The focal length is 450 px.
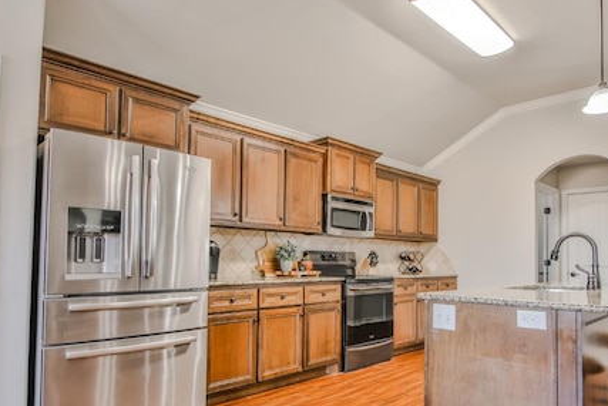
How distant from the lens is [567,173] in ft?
19.3

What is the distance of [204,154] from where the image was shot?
3831 millimetres

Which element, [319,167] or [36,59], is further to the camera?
[319,167]

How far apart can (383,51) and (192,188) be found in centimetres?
216

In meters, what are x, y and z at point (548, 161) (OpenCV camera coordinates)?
(2.84, -0.48, 4.99)

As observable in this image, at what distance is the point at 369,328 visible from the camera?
4.40m

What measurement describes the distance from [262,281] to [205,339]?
78 centimetres

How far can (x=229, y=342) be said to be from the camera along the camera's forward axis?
3392mm

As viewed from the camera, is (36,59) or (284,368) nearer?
(36,59)

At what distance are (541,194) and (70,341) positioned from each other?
17.0ft

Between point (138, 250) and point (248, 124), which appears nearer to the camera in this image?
point (138, 250)

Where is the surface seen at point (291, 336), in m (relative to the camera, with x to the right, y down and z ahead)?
(-0.10, 1.14, 3.77)

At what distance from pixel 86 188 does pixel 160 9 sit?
1.34 m

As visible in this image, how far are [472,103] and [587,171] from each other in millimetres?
2033

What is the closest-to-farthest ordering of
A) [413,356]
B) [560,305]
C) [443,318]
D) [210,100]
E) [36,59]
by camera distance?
[560,305] → [443,318] → [36,59] → [210,100] → [413,356]

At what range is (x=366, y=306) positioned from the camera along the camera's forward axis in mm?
4400

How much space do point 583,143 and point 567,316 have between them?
3.84 meters

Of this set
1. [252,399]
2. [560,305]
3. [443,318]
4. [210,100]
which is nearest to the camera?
[560,305]

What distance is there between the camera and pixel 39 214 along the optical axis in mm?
2721

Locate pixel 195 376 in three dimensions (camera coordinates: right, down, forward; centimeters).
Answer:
(-70, 114, 295)

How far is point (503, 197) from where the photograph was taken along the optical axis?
211 inches

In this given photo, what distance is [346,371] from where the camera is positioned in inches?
163

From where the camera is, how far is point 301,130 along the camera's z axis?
15.6 feet
